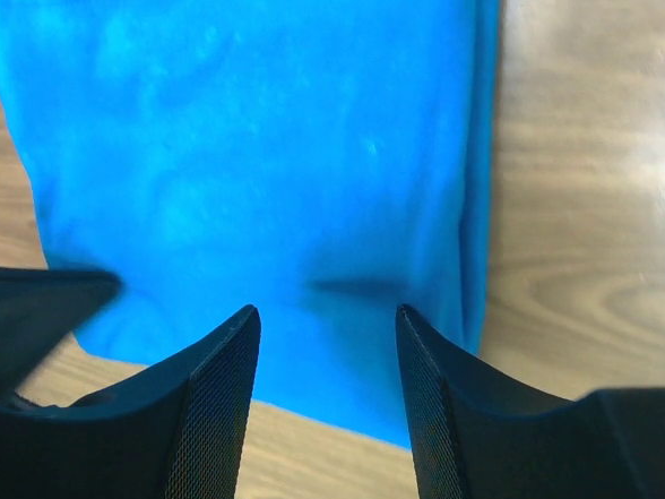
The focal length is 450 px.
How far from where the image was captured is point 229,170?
163mm

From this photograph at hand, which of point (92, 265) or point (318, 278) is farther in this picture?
point (92, 265)

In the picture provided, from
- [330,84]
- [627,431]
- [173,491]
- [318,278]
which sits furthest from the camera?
[318,278]

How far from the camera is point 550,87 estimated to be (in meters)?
0.11

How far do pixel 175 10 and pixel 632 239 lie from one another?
0.15 metres

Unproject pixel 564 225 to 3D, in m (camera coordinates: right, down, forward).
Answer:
(0.064, -0.007, 0.120)

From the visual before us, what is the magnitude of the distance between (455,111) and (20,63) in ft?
0.62

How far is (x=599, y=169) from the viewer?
0.363 ft

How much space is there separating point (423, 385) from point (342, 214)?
0.07m

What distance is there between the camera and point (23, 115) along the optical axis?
0.678 ft

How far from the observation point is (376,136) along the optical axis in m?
0.13

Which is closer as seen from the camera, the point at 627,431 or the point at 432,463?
the point at 627,431

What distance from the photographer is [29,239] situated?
0.890 ft

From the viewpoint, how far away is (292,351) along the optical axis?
0.18 m

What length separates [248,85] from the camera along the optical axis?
14.6cm

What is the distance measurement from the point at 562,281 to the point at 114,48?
0.17 metres

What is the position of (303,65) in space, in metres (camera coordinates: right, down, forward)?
(-0.009, -0.055, 0.134)

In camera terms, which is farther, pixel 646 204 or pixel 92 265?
pixel 92 265

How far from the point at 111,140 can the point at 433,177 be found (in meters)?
0.14

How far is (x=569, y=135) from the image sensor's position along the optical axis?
0.11 meters

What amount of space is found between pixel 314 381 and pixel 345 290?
49 millimetres

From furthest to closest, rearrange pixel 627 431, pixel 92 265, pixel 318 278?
1. pixel 92 265
2. pixel 318 278
3. pixel 627 431

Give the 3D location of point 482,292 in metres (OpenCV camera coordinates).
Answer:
(0.046, 0.013, 0.136)
